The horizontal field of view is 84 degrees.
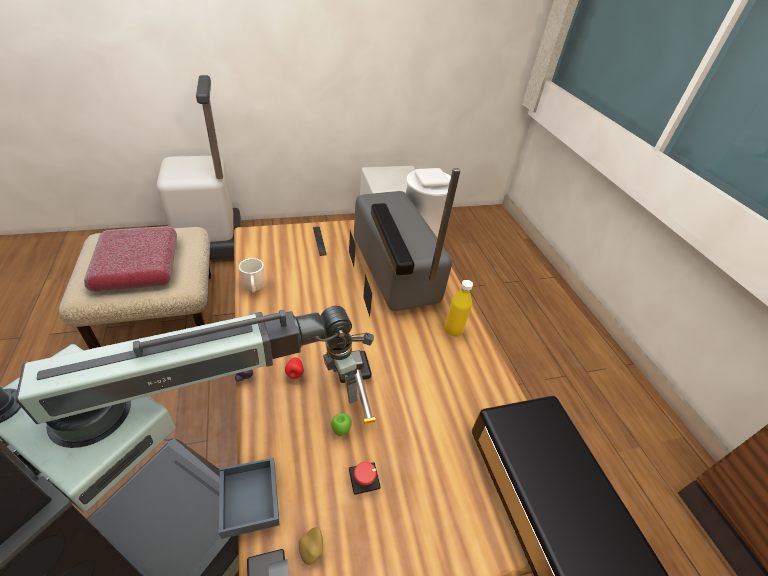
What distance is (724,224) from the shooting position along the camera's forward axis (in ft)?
5.73

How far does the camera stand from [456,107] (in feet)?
9.60

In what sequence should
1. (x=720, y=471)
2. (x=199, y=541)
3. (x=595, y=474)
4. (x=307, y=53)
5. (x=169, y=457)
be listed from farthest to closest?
1. (x=307, y=53)
2. (x=720, y=471)
3. (x=169, y=457)
4. (x=199, y=541)
5. (x=595, y=474)

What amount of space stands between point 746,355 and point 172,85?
10.336ft

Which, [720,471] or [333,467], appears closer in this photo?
[333,467]

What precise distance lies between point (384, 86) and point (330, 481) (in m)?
2.40

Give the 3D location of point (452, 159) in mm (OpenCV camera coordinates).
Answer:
(509, -955, 3194)

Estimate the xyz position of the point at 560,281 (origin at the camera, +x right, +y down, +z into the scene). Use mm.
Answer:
(1198, -44, 2917)

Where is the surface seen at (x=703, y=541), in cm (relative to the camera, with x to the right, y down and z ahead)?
(130.4, 103.5, 175.4)

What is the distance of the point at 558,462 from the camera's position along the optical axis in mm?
1048

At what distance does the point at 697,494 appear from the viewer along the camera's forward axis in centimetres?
180.2

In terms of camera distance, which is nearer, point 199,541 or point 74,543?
point 74,543

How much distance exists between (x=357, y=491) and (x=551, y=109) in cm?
255.2

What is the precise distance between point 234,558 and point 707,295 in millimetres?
2246

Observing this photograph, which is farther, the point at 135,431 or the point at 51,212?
the point at 51,212

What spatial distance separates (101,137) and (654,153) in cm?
296.1

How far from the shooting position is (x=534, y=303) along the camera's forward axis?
2.73 metres

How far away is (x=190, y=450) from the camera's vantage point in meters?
1.61

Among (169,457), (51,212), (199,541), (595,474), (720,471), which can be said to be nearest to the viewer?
(595,474)

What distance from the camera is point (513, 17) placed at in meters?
2.62

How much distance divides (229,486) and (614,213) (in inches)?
94.93

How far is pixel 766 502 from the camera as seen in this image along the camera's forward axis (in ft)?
4.96

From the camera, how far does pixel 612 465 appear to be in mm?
1963
